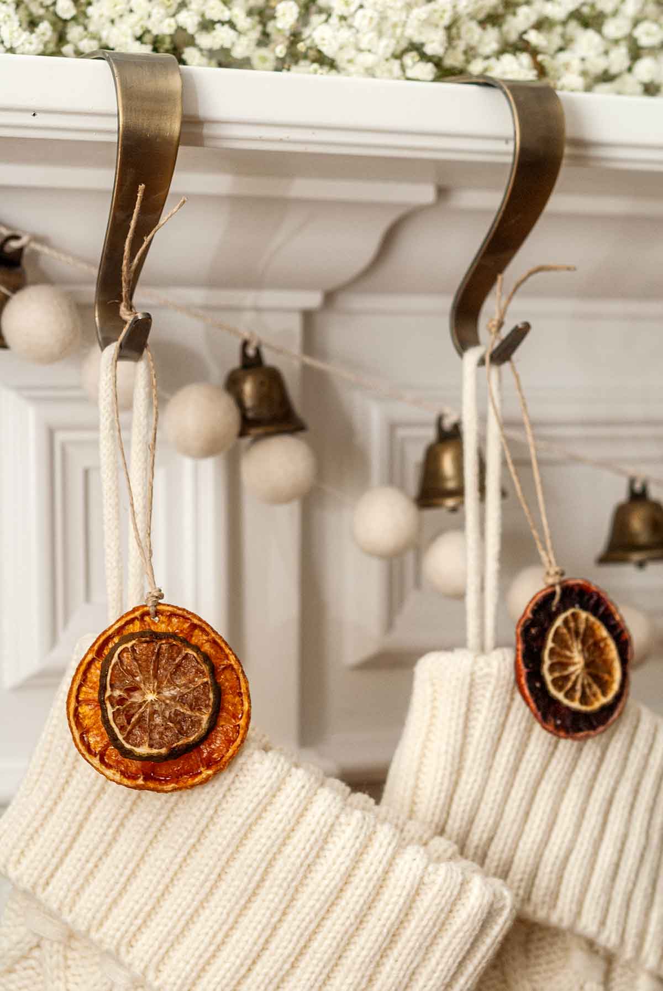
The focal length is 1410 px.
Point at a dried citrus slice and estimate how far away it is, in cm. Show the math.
Position in the image: (158, 701)
Opposite edges: (127, 786), (192, 613)
Size in the image = √((192 − 127)² + (786 − 613)²) = 185 px
True size ≈ 6.4 cm
Distance = focal length × true size / size in the image = 1410 × 6.4 / 185 = 48.8 cm
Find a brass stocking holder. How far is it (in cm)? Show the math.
Position in the image: (136, 169)
Opposite edges: (121, 357), (151, 57)
Size in the image = √((151 − 121)² + (357 − 57)²) = 301 px
True size ≈ 10.2 cm
Distance = focal length × true size / size in the image = 1410 × 10.2 / 301 = 47.8 cm
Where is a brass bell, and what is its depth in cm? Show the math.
Position in the image: (262, 397)
Opposite edges: (242, 343), (278, 432)
Size in the image = √((278 − 242)² + (432 − 343)²) = 96 px
True size ≈ 4.1 cm
Distance = focal length × true size / size in the image = 1410 × 4.1 / 96 = 60.2 cm
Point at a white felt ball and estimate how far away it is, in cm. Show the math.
Position in the image: (201, 420)
Opposite edges: (167, 436), (236, 404)
Size in the image = √((236 − 167)² + (436 − 404)²) = 76 px
True size ≈ 3.1 cm
Distance = focal length × true size / size in the image = 1410 × 3.1 / 76 = 57.5 cm
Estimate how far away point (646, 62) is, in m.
0.591
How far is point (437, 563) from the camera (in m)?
0.644
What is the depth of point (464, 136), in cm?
51.7
